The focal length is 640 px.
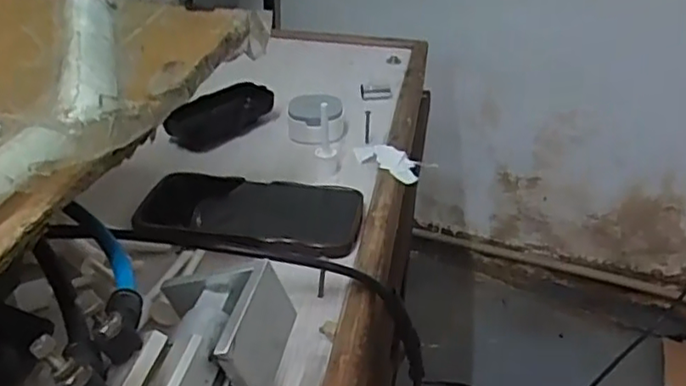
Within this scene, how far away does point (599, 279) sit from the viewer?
4.847 ft

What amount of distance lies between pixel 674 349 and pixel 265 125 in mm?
1111

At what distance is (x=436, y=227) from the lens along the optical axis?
1.65m

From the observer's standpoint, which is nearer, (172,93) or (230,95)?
(172,93)

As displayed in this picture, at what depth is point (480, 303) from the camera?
57.37 inches

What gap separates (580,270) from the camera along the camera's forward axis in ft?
4.86

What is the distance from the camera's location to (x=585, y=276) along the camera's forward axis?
148.5cm

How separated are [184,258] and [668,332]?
131.3cm

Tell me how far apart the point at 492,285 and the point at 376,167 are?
1140mm

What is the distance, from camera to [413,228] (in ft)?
5.47

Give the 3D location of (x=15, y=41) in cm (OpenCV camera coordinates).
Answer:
(-20.0, -9.3, 39.1)

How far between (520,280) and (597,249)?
0.22 meters

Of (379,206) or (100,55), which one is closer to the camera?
(100,55)

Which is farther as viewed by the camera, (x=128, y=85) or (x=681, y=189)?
(x=681, y=189)

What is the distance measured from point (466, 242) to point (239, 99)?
107.3 centimetres

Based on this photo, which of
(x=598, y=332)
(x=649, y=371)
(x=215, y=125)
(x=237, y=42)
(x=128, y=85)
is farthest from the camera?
(x=598, y=332)

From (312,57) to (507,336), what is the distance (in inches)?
32.33

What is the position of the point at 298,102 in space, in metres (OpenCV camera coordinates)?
(-0.044, -0.089, 0.626)

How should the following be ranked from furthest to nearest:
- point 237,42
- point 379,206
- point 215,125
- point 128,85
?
1. point 215,125
2. point 379,206
3. point 237,42
4. point 128,85

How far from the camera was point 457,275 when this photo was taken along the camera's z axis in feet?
5.44

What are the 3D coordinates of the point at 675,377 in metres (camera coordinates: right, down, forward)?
(0.674, 0.373, 1.297)

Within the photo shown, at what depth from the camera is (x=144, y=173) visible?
1.784 feet

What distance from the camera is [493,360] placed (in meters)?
1.42
